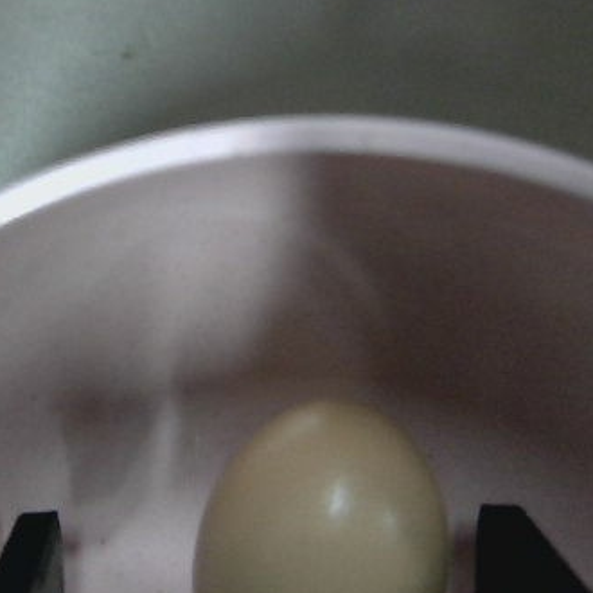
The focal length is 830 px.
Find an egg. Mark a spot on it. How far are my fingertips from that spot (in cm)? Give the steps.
Where the fingertips would meet: at (265, 544), depth ≈ 16.0 cm
Egg: at (322, 543), depth ≈ 12.9 cm
Forward = object depth - fingertip depth = 12.9 - 16.0 = -3.1 cm
Right of the fingertips ≈ 0.6 cm
Down from the fingertips ≈ -1.1 cm
Straight-line distance = √(forward² + right² + down²) = √((-3.1)² + 0.6² + (-1.1)²) = 3.3 cm
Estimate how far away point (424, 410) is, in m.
0.15
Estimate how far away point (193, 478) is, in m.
0.16
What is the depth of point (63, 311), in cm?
13.6
